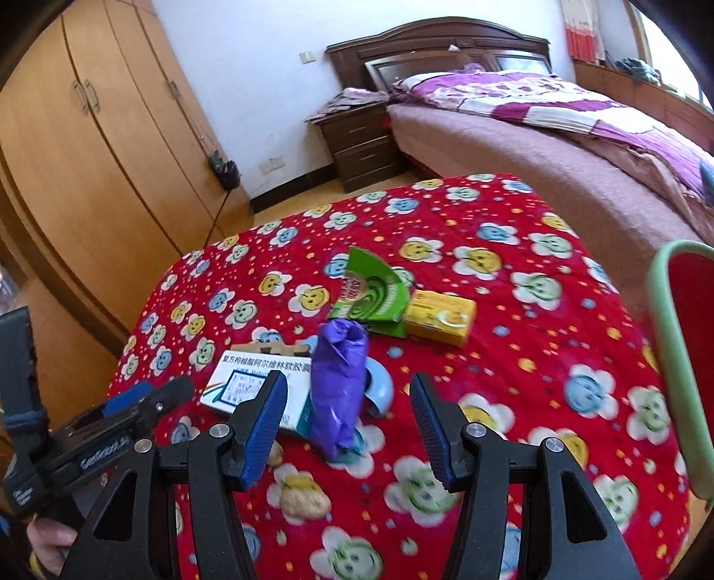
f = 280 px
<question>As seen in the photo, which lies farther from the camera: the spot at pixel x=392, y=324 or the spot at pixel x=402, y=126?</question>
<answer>spot at pixel x=402, y=126</answer>
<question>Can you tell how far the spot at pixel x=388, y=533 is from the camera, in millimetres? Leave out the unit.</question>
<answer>103</answer>
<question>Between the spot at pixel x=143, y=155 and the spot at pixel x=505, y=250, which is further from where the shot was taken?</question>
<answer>spot at pixel x=143, y=155</answer>
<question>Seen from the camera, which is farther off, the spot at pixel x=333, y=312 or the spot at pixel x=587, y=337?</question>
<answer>spot at pixel x=333, y=312</answer>
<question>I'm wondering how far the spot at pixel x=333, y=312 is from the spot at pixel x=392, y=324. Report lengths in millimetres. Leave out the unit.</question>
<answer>50</answer>
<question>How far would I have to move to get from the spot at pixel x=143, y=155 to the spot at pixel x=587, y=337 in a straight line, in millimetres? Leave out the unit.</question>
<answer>1149</answer>
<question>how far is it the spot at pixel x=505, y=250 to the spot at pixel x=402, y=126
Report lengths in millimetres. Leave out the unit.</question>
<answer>1385</answer>
